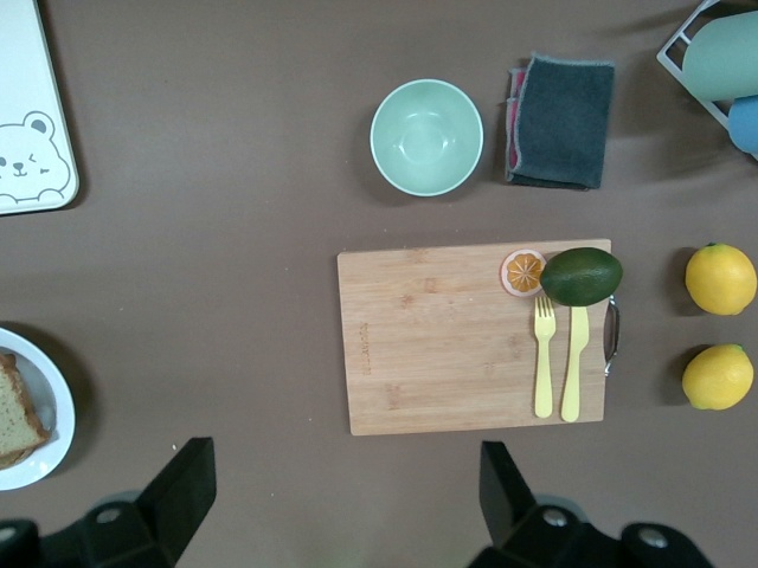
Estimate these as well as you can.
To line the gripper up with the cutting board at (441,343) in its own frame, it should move 3.5 in right and 2.3 in down.
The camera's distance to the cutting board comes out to 22.4 in.
